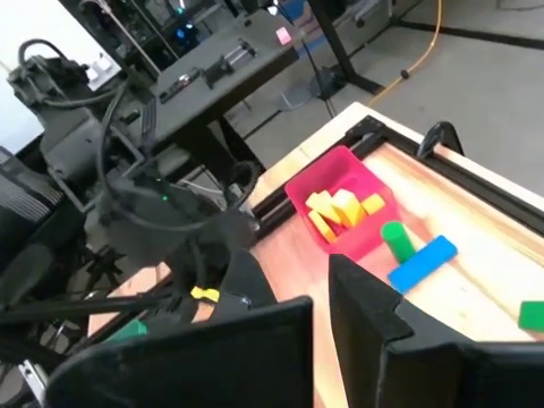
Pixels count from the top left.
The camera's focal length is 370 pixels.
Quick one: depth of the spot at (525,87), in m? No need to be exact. I'd say 1.7 meters.
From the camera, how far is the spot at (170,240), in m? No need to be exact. I'd say 0.4 meters.
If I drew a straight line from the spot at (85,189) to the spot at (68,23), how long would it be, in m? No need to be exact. I get 2.9 meters.
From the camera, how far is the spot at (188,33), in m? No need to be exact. Around 3.5 meters.
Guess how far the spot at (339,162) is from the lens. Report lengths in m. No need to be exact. It's roughly 0.6 meters from the lens.
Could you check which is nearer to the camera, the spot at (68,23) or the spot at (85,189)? Should be the spot at (85,189).
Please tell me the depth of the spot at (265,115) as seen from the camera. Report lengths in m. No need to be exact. The camera is 3.0 meters from the spot at (265,115).
